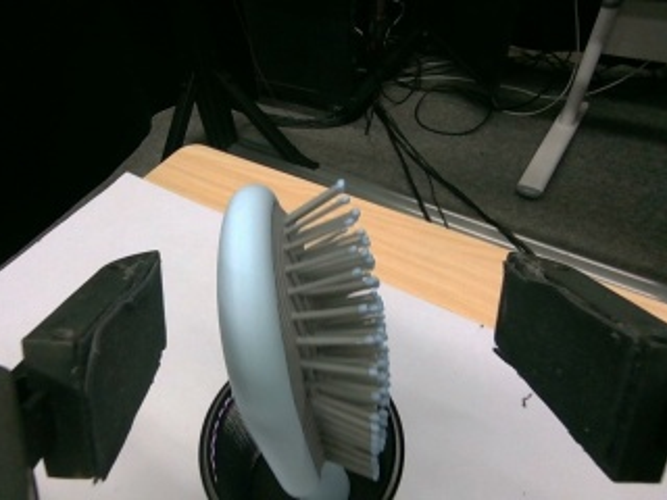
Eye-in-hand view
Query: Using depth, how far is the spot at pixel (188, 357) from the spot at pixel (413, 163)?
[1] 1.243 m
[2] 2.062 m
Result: 1
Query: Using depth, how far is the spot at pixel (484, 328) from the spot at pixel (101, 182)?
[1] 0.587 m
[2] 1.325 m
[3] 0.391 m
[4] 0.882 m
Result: 2
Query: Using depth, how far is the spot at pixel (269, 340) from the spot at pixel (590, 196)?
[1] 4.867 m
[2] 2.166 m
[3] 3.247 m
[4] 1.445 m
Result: 4
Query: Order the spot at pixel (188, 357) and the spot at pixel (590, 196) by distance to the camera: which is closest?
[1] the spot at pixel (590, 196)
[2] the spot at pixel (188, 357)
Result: 2
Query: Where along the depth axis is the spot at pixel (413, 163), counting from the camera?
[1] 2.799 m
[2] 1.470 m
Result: 2
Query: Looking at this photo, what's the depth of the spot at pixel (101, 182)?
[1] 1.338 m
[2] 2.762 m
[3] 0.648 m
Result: 1
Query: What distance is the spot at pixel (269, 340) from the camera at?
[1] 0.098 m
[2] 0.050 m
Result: 1
